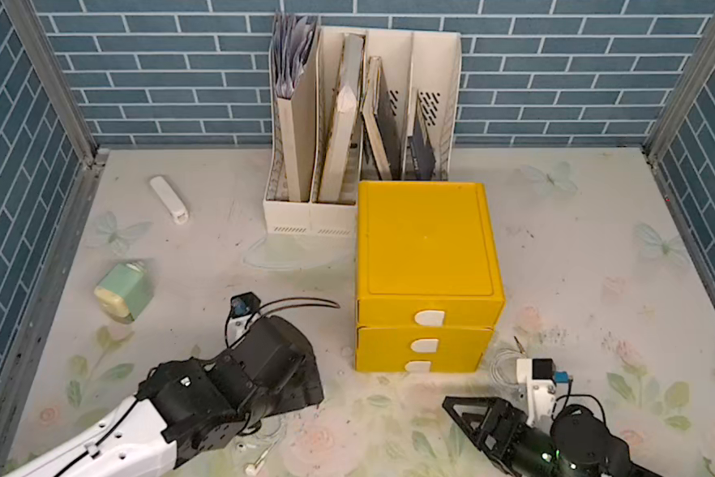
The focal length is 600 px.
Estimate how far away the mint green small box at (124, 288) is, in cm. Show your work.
Edge pixels: (111, 314), (137, 261)
Actual size ≈ 9.3 cm
Size in the image = √((137 - 111)² + (314 - 261)²) = 59 px
Distance = focal length · actual size / size in the image = 600 · 9.3 / 59 = 94.6 cm
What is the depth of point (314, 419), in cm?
88.1
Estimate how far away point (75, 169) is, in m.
1.251
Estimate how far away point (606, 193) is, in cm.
119.0
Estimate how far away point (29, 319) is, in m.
1.040
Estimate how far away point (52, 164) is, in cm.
114.8
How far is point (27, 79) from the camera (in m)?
1.056
